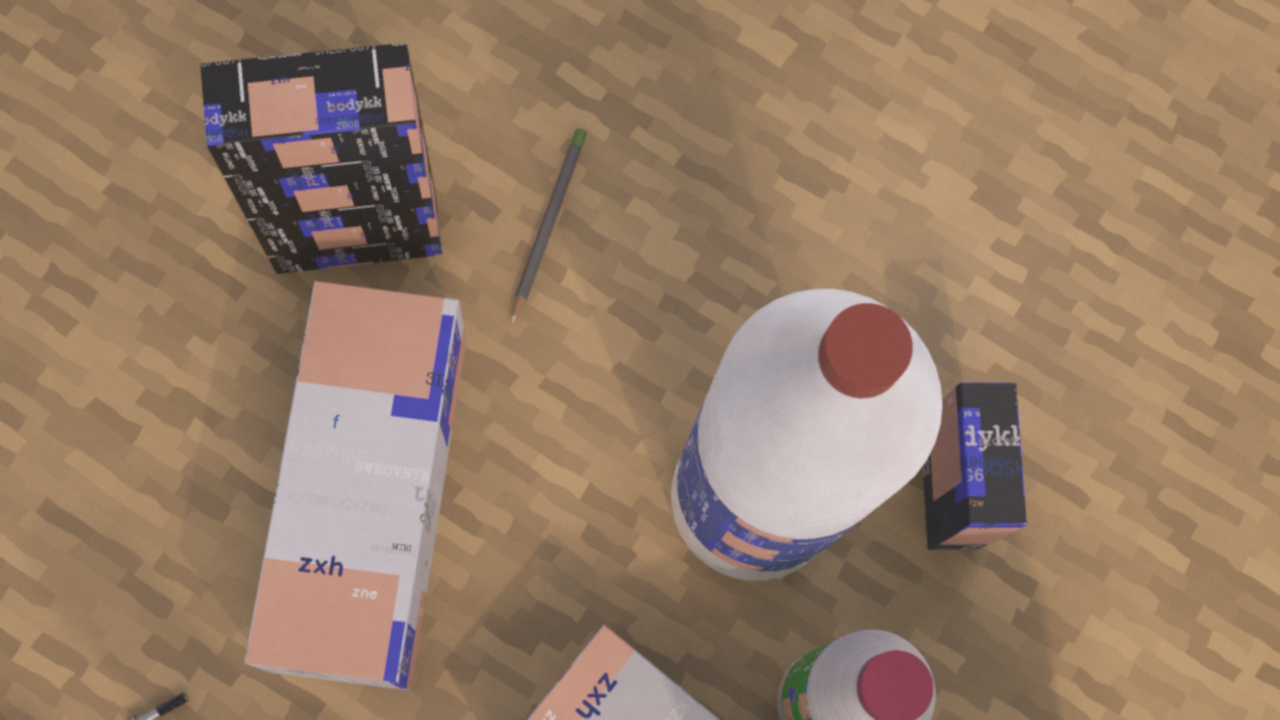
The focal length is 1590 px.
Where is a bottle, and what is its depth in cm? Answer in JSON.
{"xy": [804, 432], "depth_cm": 57.6}
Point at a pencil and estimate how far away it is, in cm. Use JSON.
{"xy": [549, 220], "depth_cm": 86.4}
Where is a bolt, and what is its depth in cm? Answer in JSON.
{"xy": [162, 708], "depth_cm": 78.9}
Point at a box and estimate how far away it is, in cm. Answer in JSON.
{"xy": [975, 469], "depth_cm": 75.9}
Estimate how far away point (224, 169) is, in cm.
70.6
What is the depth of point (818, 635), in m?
0.823
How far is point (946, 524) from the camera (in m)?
0.797
